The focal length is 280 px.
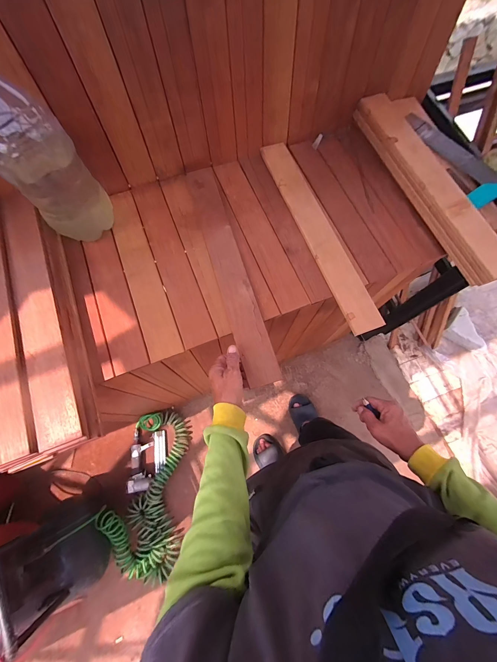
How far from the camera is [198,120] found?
0.58 meters

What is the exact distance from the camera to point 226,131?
62.1 cm

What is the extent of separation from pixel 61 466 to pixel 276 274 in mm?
1306

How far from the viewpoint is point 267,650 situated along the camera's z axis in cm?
20.2

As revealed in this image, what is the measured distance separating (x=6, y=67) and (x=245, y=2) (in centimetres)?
39.5

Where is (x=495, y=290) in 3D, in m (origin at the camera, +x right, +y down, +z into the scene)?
(1.315, -0.215, 1.476)

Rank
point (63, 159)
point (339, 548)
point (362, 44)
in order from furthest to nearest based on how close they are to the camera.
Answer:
point (362, 44) → point (63, 159) → point (339, 548)

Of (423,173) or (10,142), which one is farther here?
(423,173)

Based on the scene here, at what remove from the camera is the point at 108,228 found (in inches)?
23.58

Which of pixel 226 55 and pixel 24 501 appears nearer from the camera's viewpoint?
pixel 226 55

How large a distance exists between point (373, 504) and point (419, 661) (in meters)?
0.17

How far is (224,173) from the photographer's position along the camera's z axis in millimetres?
671

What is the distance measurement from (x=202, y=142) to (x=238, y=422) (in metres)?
0.60

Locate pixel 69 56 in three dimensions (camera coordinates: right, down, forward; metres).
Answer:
(-0.285, -0.437, 0.440)

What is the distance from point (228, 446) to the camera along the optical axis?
39.5 cm

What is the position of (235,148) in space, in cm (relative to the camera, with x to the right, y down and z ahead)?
(-3.2, -43.5, 66.1)

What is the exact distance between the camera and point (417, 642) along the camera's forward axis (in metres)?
0.17

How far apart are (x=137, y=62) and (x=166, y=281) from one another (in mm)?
372

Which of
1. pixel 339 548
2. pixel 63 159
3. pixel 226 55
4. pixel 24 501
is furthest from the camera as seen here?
pixel 24 501

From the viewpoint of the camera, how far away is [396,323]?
1.19 m

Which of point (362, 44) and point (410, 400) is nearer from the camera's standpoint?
point (362, 44)

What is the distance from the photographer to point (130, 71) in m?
0.48

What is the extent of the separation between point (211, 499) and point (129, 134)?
0.68 metres
